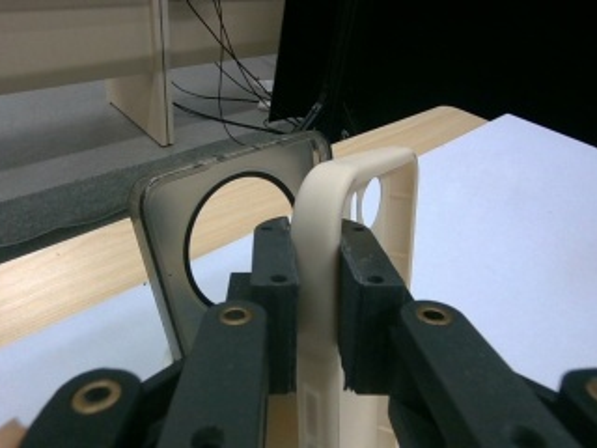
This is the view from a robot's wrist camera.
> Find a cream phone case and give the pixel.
(318, 260)
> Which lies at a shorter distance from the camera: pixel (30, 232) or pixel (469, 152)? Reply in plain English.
Depth-wise, of pixel (30, 232) and pixel (469, 152), the nearer is pixel (469, 152).
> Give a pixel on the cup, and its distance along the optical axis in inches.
I can't find the cup in this picture.
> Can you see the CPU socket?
No.
